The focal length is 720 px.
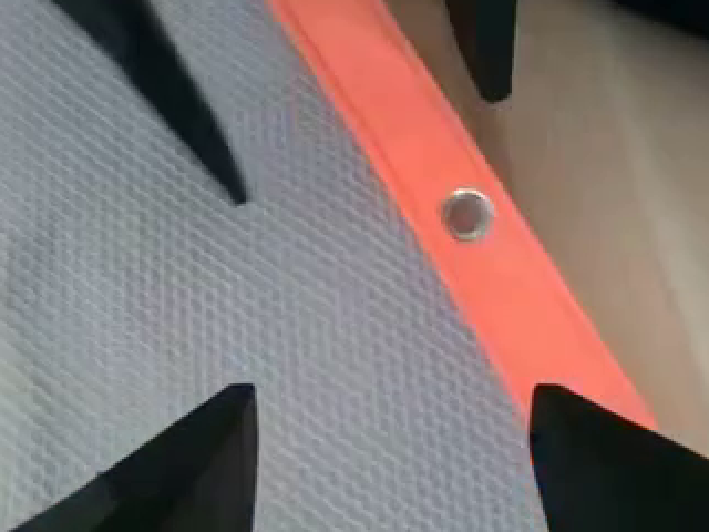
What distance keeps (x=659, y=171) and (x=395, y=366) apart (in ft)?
0.308

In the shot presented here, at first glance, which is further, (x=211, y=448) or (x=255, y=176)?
(x=255, y=176)

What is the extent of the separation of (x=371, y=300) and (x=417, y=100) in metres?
0.057

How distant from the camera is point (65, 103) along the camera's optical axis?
0.196 m

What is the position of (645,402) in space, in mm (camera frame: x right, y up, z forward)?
(72, -34, 179)

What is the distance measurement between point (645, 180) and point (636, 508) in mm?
145

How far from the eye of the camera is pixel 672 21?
0.701 feet

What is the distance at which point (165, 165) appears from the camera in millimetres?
192

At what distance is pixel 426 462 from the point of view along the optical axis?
0.563ft

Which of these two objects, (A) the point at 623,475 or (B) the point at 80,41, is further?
(B) the point at 80,41

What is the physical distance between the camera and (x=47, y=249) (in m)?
0.182

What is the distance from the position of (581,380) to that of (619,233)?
46 mm

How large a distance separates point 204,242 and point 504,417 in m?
0.088

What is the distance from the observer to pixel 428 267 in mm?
189

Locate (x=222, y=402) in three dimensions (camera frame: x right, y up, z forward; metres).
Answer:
(-0.018, -0.018, 0.095)

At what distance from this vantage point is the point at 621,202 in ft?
0.654

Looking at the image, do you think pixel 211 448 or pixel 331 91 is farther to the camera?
pixel 331 91

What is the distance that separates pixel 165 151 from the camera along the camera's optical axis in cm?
19.4

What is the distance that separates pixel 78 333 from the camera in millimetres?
175

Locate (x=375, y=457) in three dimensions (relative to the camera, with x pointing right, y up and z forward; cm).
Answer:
(0.5, -4.6, 17.1)
